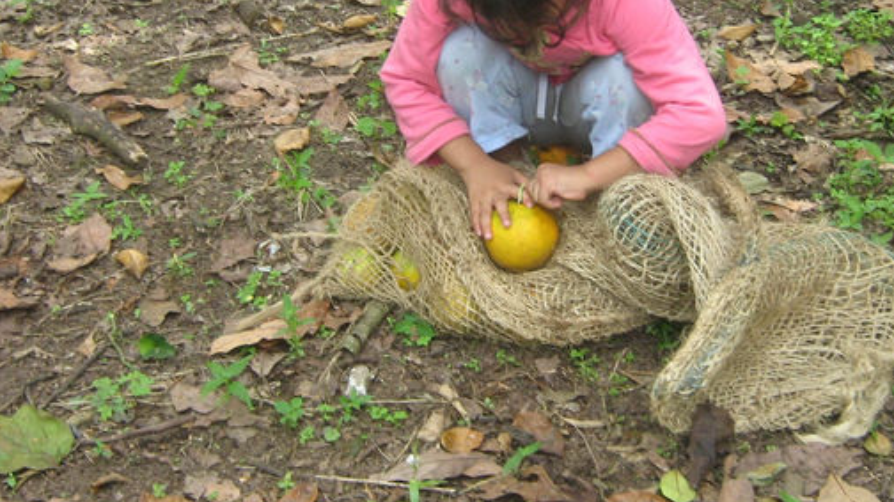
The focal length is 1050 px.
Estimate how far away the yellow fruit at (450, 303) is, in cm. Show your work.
Edge pixels: (454, 280), (454, 331)
True size: about 13.3 cm
Size in pixels = 331 - 280 = 51 px
Depth = focal length * true size / size in pixels = 1050 * 13.3 / 51 = 273.8 cm
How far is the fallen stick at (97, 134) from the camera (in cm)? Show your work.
Edge pixels: (45, 95), (148, 162)
True size: about 40.3 cm
Size in pixels = sqrt((148 - 45)^2 + (162 - 95)^2) = 123 px
Depth = focal length * true size / size in pixels = 1050 * 40.3 / 123 = 344.0 cm
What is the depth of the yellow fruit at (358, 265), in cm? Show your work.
Edge pixels: (358, 246), (358, 289)
True size: about 11.7 cm
Size in pixels = 289 - 246 = 43 px
Depth = focal length * true size / size in pixels = 1050 * 11.7 / 43 = 285.7 cm
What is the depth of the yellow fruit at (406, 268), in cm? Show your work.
Edge pixels: (395, 251), (414, 290)
True size: about 11.7 cm
Size in pixels = sqrt((414 - 395)^2 + (290 - 251)^2) = 43 px
Depth = focal length * true size / size in pixels = 1050 * 11.7 / 43 = 285.7 cm
